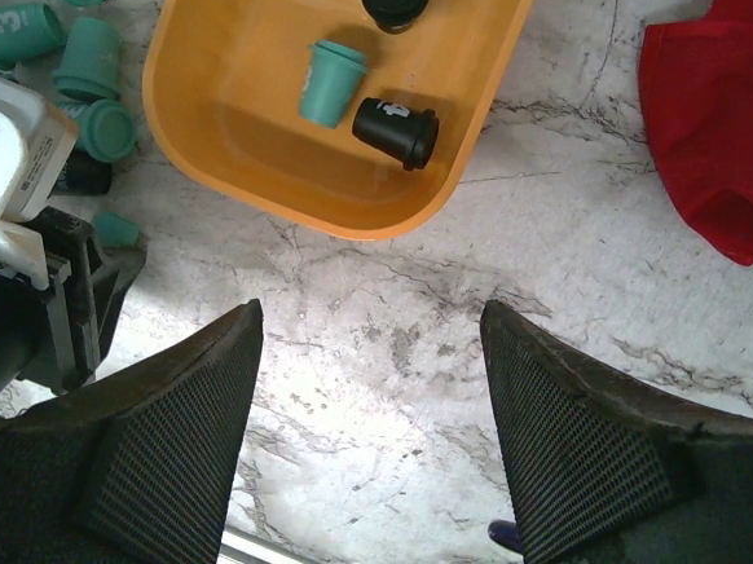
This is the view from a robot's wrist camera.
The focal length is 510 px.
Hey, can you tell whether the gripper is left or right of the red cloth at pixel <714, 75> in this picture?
left

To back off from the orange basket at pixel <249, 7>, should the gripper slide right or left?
right

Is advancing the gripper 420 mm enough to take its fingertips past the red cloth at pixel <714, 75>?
yes

